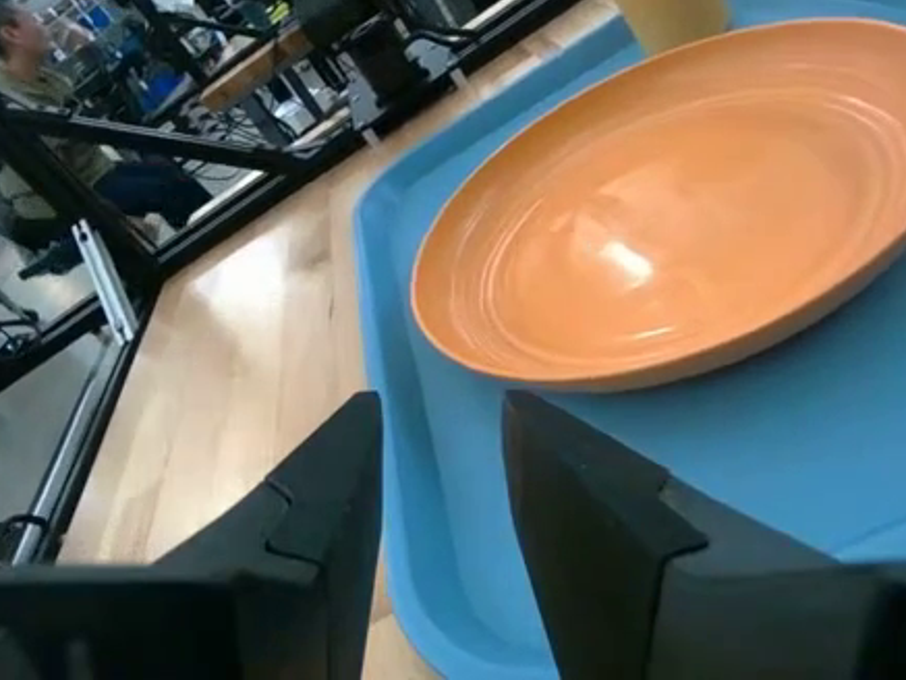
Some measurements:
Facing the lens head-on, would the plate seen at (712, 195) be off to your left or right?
left
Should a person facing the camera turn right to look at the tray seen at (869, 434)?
no
